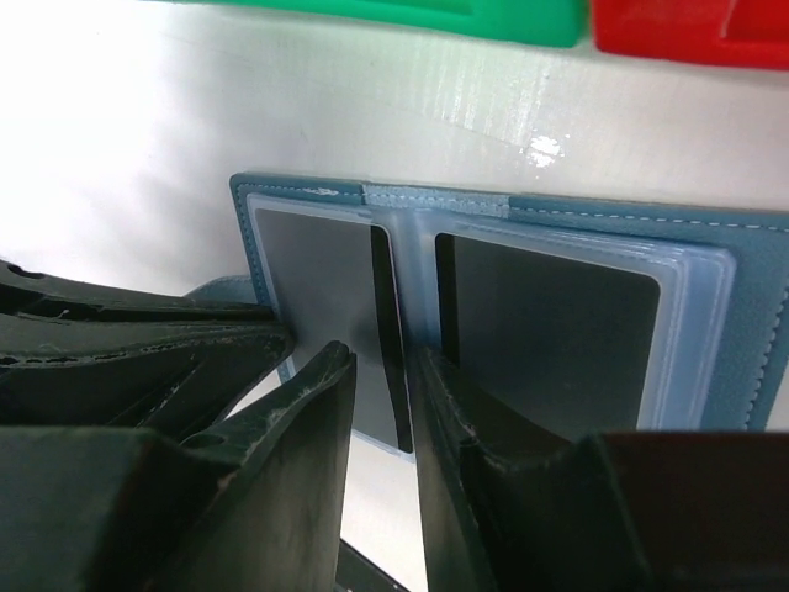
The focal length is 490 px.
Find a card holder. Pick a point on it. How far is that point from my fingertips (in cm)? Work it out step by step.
Where the fingertips would meet: pixel (383, 353), depth ≈ 14.9 cm
Card holder: pixel (598, 327), depth ≈ 10.8 cm
Ahead = object depth - fingertip depth = 10.8 - 14.9 = -4.1 cm
Right of the fingertips ≈ 4.9 cm
Down from the fingertips ≈ -1.1 cm
Distance = √(ahead² + right² + down²) = √((-4.1)² + 4.9² + (-1.1)²) = 6.5 cm
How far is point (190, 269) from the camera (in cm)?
21.3
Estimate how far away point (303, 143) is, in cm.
14.5
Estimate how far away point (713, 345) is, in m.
0.10
